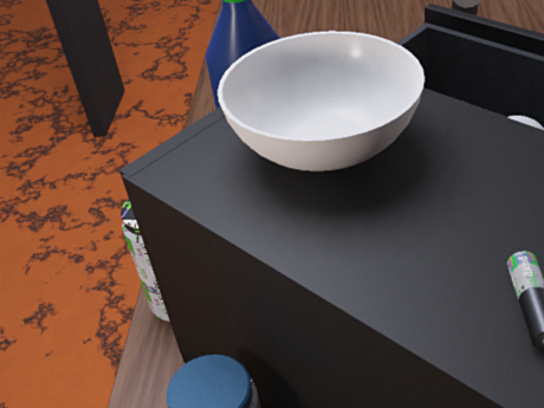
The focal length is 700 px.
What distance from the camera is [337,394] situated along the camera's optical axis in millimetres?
523

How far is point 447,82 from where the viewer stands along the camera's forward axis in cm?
81.9

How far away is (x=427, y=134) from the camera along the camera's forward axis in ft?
1.905

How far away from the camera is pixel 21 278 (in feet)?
6.366

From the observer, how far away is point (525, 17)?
1.240 meters

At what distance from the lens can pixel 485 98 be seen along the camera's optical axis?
792mm

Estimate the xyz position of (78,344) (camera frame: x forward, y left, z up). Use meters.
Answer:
(1.735, 0.475, -0.346)

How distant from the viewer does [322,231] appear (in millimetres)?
506

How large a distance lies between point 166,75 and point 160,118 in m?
0.303

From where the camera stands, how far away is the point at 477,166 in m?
0.541

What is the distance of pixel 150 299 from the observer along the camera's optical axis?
0.779 metres

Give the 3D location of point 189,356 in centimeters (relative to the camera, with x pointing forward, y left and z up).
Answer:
(72.5, 8.5, -15.8)

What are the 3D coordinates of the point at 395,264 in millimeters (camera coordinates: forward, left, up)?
(473, -84, -41)
